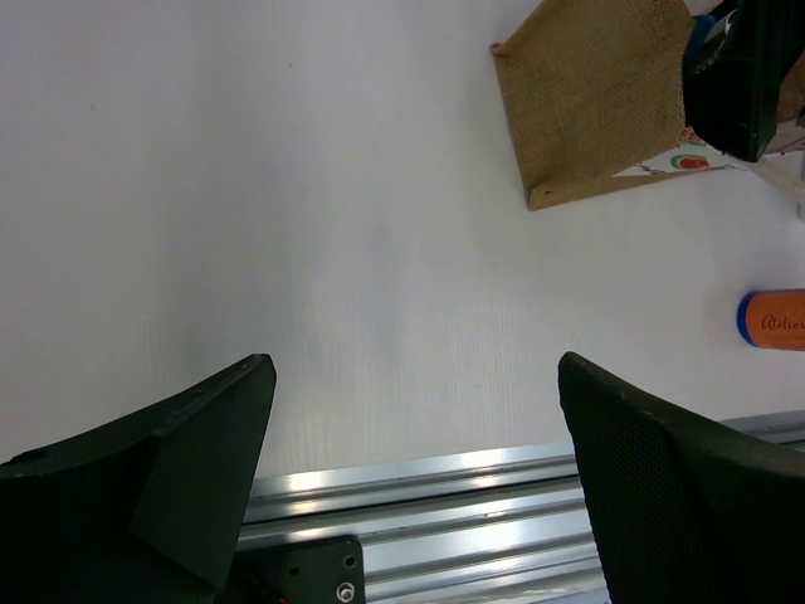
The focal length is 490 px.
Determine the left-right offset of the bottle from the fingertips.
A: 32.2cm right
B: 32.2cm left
A
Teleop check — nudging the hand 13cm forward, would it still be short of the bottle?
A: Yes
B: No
A
